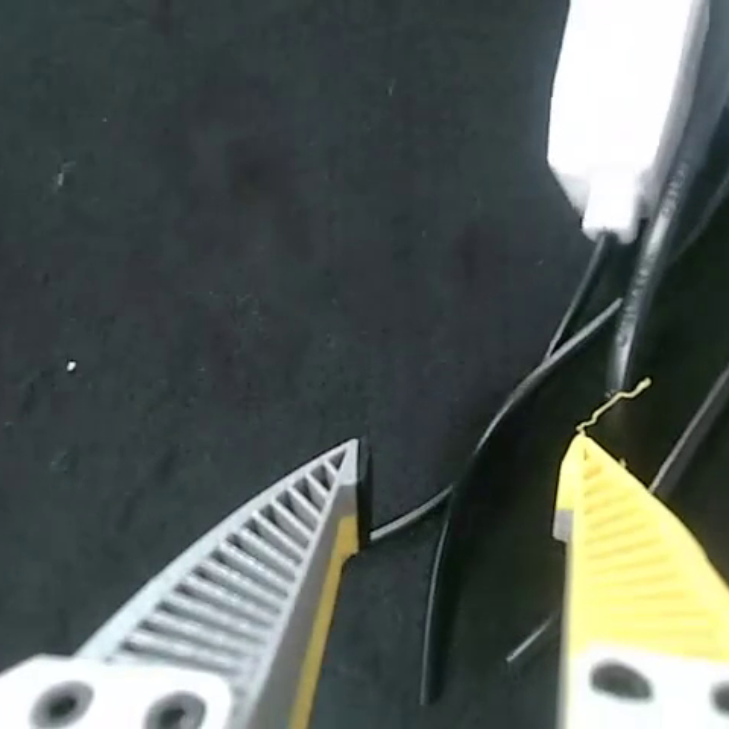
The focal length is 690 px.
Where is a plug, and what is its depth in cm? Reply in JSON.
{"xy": [631, 52], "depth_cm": 12.0}
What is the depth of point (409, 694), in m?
0.14
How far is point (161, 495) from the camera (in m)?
0.16
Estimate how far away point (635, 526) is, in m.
0.10
